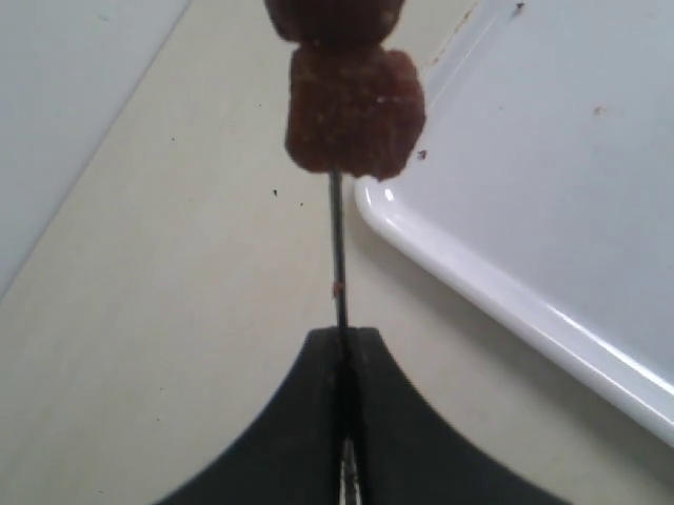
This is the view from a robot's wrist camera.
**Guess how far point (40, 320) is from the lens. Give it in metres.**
Estimated at 0.346 metres.

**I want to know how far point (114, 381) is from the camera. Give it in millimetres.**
Around 301 millimetres.

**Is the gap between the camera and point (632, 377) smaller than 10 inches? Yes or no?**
Yes.

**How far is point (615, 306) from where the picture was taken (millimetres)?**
Somewhere near 196 millimetres.

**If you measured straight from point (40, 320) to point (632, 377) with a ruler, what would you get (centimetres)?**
I get 34.0 centimetres.

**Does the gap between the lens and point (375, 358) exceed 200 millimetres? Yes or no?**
No.

